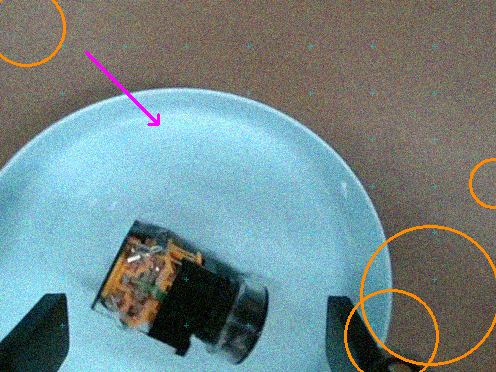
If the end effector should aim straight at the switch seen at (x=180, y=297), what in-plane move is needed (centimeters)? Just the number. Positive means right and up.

[-0.7, +0.4]

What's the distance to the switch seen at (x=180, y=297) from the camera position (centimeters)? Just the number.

17.5

